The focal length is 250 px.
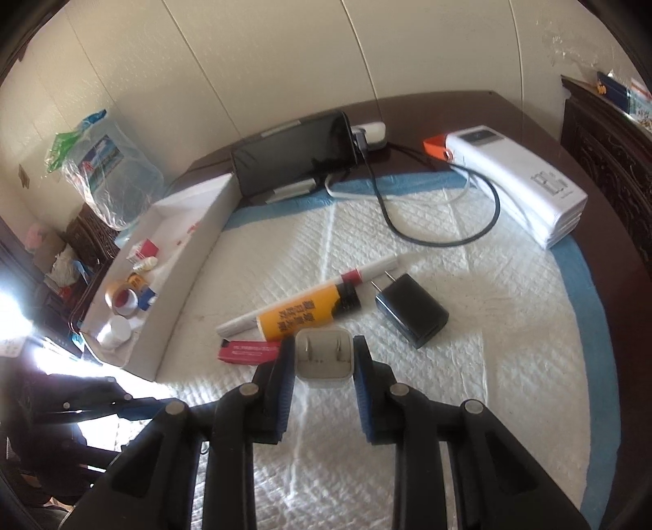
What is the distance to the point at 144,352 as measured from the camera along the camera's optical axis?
0.20m

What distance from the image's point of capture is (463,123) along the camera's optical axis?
0.949 ft

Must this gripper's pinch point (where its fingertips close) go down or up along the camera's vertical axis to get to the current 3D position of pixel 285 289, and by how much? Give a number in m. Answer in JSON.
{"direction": "up", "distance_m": 0.024}

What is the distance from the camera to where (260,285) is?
230mm

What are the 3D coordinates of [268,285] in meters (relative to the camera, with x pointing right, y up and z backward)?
(-0.050, -0.009, -0.226)

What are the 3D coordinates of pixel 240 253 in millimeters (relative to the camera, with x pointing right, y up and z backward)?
(-93, 24, -270)

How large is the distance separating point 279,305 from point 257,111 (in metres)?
0.59

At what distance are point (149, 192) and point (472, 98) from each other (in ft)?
2.98

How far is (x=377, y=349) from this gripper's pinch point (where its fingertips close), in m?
0.05

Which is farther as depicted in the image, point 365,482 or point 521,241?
point 521,241

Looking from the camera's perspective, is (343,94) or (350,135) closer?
(350,135)

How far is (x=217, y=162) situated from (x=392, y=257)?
1.718ft

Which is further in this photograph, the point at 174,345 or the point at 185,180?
the point at 185,180

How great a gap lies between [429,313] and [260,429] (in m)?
0.12

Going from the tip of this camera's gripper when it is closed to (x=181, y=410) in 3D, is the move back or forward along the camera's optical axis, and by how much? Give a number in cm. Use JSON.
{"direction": "back", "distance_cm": 6.8}

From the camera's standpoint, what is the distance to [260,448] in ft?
0.46

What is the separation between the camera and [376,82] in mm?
442

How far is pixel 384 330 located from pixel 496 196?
0.14 metres

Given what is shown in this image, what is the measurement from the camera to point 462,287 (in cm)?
16.1

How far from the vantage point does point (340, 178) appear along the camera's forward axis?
27.8 centimetres

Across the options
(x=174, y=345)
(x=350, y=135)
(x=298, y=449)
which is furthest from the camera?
(x=350, y=135)

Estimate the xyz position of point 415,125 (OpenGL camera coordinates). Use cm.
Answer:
(14.1, 23.1, -32.0)

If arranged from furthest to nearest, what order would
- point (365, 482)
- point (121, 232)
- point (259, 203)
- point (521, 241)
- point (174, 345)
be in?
point (121, 232), point (259, 203), point (174, 345), point (521, 241), point (365, 482)

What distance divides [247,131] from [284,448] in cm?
71.7

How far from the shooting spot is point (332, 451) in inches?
5.03

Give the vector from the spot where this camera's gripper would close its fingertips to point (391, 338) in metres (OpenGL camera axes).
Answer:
(0.044, -0.005, -0.031)

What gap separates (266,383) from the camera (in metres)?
0.08
